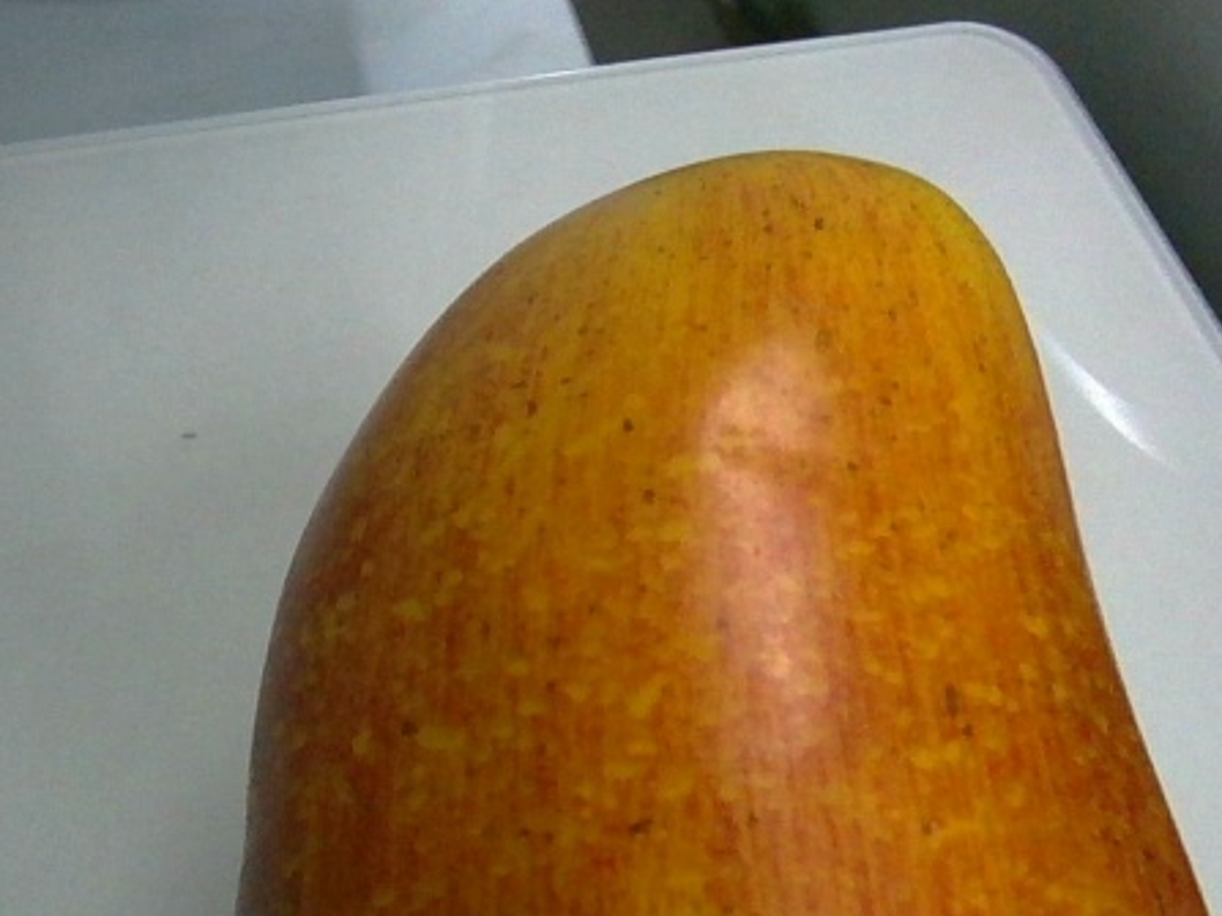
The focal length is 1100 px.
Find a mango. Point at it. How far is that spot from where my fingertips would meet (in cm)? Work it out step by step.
Where the fingertips would meet: at (671, 863), depth ≈ 10.0 cm
Mango: at (766, 761), depth ≈ 5.5 cm
Ahead = object depth - fingertip depth = 5.5 - 10.0 = -4.5 cm
Right of the fingertips ≈ 0.1 cm
Down from the fingertips ≈ -1.5 cm
Total distance = sqrt(ahead^2 + right^2 + down^2) = sqrt((-4.5)^2 + 0.1^2 + (-1.5)^2) = 4.7 cm
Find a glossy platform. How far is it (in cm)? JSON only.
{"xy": [4, 485], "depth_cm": 17.3}
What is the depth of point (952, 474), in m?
0.064
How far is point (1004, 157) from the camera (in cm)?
22.1
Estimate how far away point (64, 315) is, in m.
0.186
